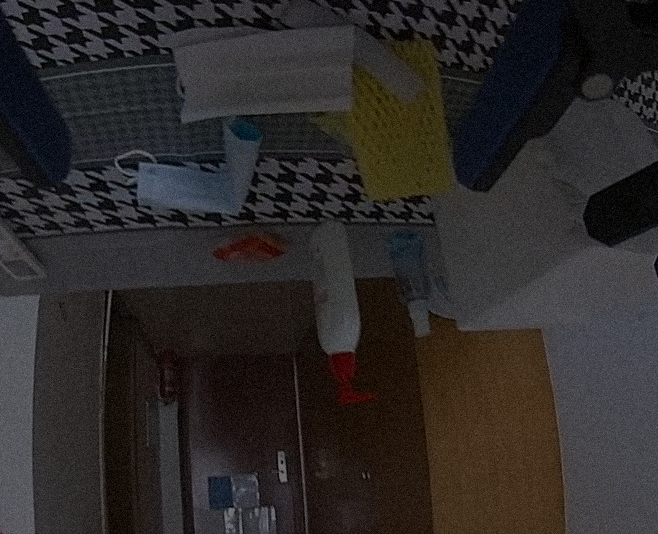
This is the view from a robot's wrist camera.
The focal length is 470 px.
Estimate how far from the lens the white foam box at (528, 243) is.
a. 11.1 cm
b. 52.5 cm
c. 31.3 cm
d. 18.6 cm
c. 31.3 cm
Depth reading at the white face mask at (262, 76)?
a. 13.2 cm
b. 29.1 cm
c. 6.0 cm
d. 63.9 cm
b. 29.1 cm
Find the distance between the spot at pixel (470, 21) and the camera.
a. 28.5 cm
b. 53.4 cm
a. 28.5 cm
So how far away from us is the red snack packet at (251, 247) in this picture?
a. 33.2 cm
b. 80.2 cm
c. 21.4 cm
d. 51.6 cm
d. 51.6 cm
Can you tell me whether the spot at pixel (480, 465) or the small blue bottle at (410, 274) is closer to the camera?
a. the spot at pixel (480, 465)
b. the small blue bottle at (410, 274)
b. the small blue bottle at (410, 274)
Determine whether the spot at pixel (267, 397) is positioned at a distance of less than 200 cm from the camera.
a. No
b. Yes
a. No
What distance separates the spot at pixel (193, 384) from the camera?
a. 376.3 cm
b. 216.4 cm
a. 376.3 cm
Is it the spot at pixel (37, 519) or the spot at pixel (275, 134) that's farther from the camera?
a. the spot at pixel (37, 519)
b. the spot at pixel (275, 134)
a. the spot at pixel (37, 519)
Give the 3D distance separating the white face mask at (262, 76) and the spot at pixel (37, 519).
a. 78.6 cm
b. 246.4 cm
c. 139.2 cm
c. 139.2 cm
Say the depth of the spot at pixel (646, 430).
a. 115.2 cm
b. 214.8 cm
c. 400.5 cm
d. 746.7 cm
a. 115.2 cm
